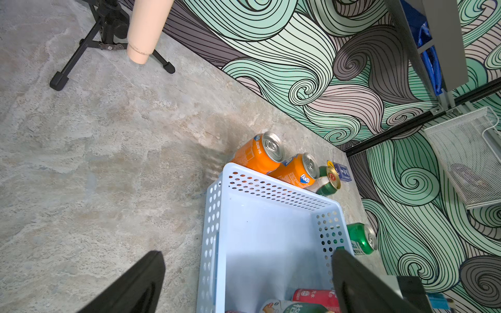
<question>How far does the arm still need to advance before the fingertips are even with the basket at (275, 230)?</question>
<answer>20.7 cm</answer>
<question>How much more forward travel do the fingers need to be level with the green can at (361, 232)?</question>
<answer>22.0 cm</answer>
<question>Checking: how far is the orange can at (260, 154) from my camera right now?</question>
<answer>28.2 cm</answer>
<question>How far across, left or right, is the basket at (275, 230) from the jaws?</question>
<answer>right by 6.1 cm</answer>
